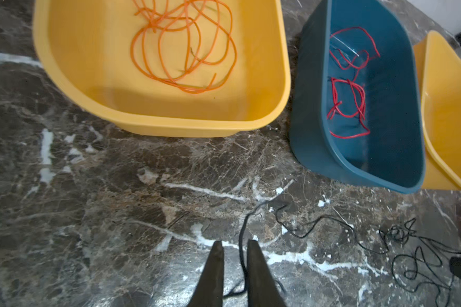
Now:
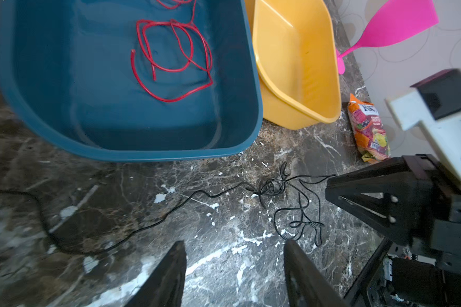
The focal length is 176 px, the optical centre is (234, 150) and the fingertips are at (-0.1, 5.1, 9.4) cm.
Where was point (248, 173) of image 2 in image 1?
[376, 210]
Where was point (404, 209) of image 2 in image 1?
out of view
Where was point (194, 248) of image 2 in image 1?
[335, 251]
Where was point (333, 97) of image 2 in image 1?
out of view
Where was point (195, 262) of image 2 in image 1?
[334, 263]
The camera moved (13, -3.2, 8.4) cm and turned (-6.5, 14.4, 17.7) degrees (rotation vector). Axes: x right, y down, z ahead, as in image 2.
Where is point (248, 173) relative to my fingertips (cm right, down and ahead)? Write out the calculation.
In image 1: (376, 210)
Lens distortion: small
Corrected for the turn = (376, 210) rotated by (6.5, -14.4, -17.7) degrees = (319, 150)
Disparity in x = 319 - 248 = 71 px
Pixels from centre = 319 - 234 = 85 px
Depth = (focal length · move right - pixels from centre · move ahead) / disparity = (176 · 13 - 85 · 8.4) / 71 = (2288 - 714) / 71 = 1574 / 71 = 22.2 cm
Right of the camera ≈ 1.8 cm
Down from the camera ≈ 2.6 cm
From the fingertips = (right, down, depth) - fingertips = (1.8, 2.6, 22.2) - (-0.1, 5.1, 9.4) = (1.9, -2.5, 12.8) cm
Between the fingers? no
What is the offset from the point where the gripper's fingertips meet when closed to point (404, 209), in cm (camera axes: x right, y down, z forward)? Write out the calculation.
In image 1: out of view, so can't triangulate
Estimated depth ≈ 16.0 cm
Right of the camera ≈ 15.5 cm
Down from the camera ≈ 5.0 cm
From the fingertips = (right, down, depth) - fingertips = (15.5, 5.0, 16.0) - (-0.1, 5.1, 9.4) = (15.6, -0.1, 6.6) cm
Between the fingers? no
